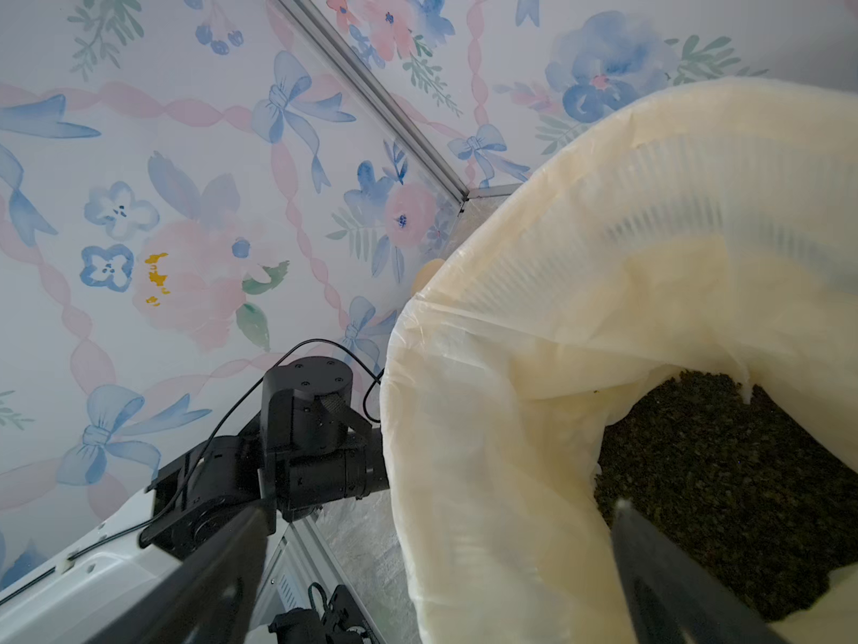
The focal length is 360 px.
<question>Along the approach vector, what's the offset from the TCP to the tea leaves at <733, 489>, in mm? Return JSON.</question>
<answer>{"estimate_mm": 150}</answer>
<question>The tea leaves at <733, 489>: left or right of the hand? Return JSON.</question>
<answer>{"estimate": "right"}</answer>
